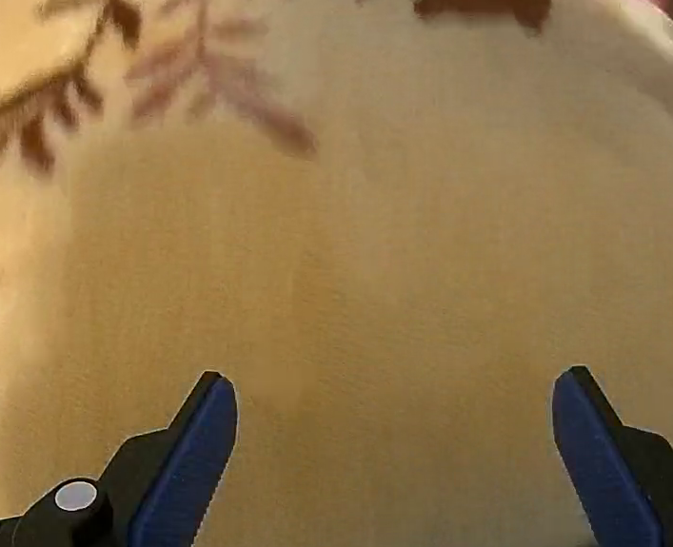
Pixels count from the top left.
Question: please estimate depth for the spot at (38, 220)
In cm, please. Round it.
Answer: It's 18 centimeters away.

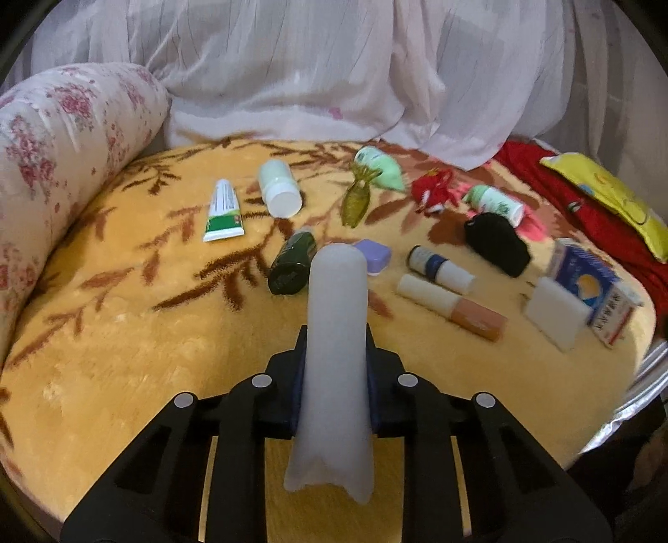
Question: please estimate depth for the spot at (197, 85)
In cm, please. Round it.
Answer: It's 40 centimeters away.

